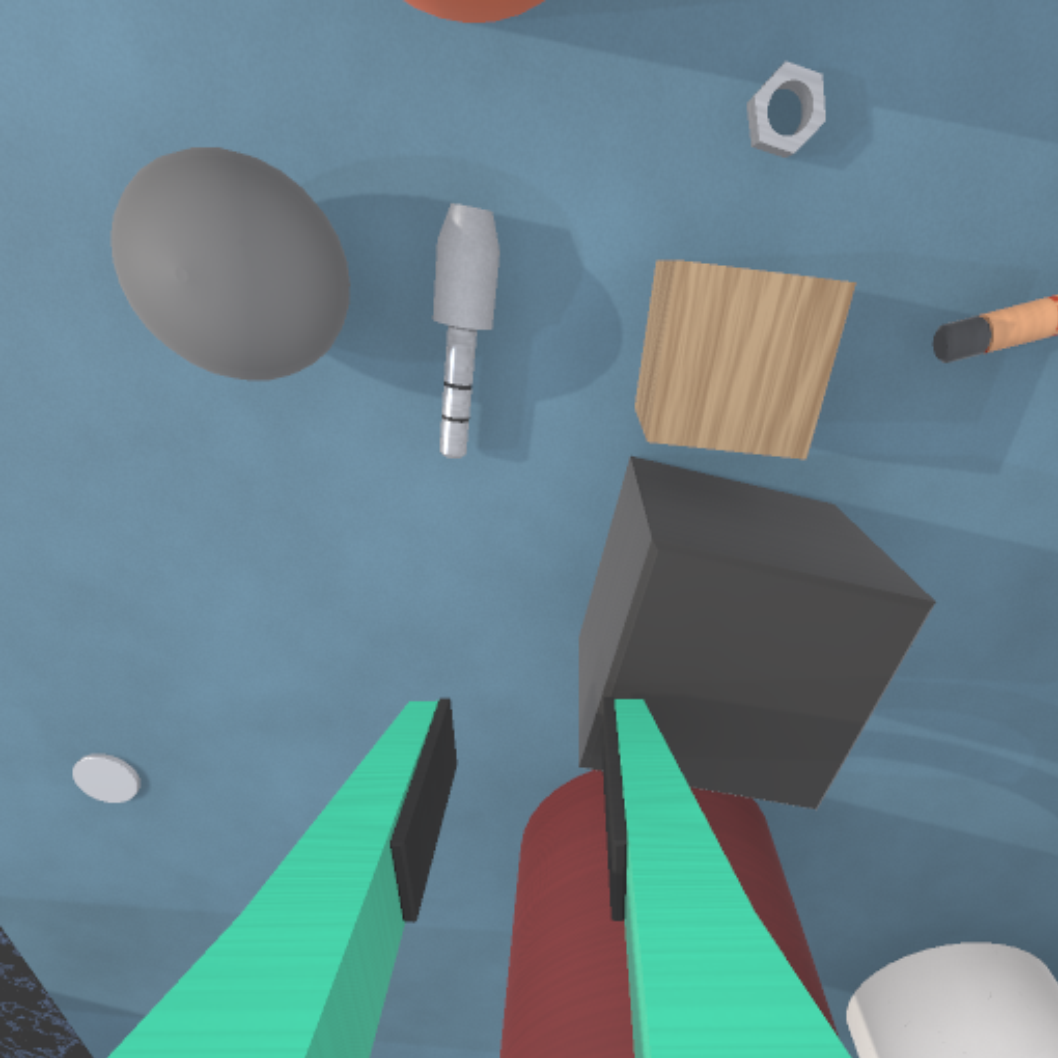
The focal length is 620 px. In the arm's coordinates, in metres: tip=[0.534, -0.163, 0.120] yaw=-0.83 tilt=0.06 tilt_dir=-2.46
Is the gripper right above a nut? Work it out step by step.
Nut: pixel (810, 102)
Spot straight below the gripper: (543, 591)
Error right in the picture ~ 0.056 m
Error up in the picture ~ 0.110 m
Picture right, in the arm's axes = (cos(yaw), sin(yaw)) = (cos(-0.83), sin(-0.83)) = (0.675, -0.738)
Picture up, in the arm's axes = (-sin(yaw), cos(yaw)) = (0.738, 0.675)
Move = error right * picture right + error up * picture up = 0.056 * (0.675, -0.738) + 0.110 * (0.738, 0.675) = (0.119, 0.033) m
Target = tip + move = (0.534, -0.163) + (0.119, 0.033) = (0.653, -0.130) m
Distance to move = sqrt(0.119**2 + 0.033**2) = 0.123 m
Lined up (within 0.02 m)? 0.123 >= 0.02, so no
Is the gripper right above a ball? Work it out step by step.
Ball: pixel (231, 264)
Spot straight below the gripper: (543, 591)
Error right in the picture ~ -0.048 m
Error up in the picture ~ 0.083 m
Picture right, in the arm's axes = (cos(yaw), sin(yaw)) = (cos(-0.83), sin(-0.83)) = (0.675, -0.738)
Picture up, in the arm's axes = (-sin(yaw), cos(yaw)) = (0.738, 0.675)
Move = error right * picture right + error up * picture up = -0.048 * (0.675, -0.738) + 0.083 * (0.738, 0.675) = (0.029, 0.091) m
Target = tip + move = (0.534, -0.163) + (0.029, 0.091) = (0.563, -0.072) m
Distance to move = sqrt(0.029**2 + 0.091**2) = 0.096 m
Lined up (within 0.02 m)? 0.096 >= 0.02, so no
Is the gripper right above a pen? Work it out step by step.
Pen: pixel (1048, 316)
Spot straight below the gripper: (543, 591)
Error right in the picture ~ 0.112 m
Error up in the picture ~ 0.072 m
Picture right, in the arm's axes = (cos(yaw), sin(yaw)) = (cos(-0.83), sin(-0.83)) = (0.675, -0.738)
Picture up, in the arm's axes = (-sin(yaw), cos(yaw)) = (0.738, 0.675)
Move = error right * picture right + error up * picture up = 0.112 * (0.675, -0.738) + 0.072 * (0.738, 0.675) = (0.129, -0.034) m
Target = tip + move = (0.534, -0.163) + (0.129, -0.034) = (0.663, -0.197) m
Distance to move = sqrt(0.129**2 + (-0.034)**2) = 0.133 m
Lined up (within 0.02 m)? 0.133 >= 0.02, so no
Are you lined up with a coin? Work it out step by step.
Coin: pixel (106, 778)
Spot straight below the gripper: (543, 591)
Error right in the picture ~ -0.146 m
Error up in the picture ~ -0.067 m
Picture right, in the arm's axes = (cos(yaw), sin(yaw)) = (cos(-0.83), sin(-0.83)) = (0.675, -0.738)
Picture up, in the arm's axes = (-sin(yaw), cos(yaw)) = (0.738, 0.675)
Move = error right * picture right + error up * picture up = -0.146 * (0.675, -0.738) + (-0.067) * (0.738, 0.675) = (-0.148, 0.063) m
Target = tip + move = (0.534, -0.163) + (-0.148, 0.063) = (0.386, -0.100) m
Distance to move = sqrt((-0.148)**2 + 0.063**2) = 0.161 m
Lined up (within 0.02 m)? 0.161 >= 0.02, so no
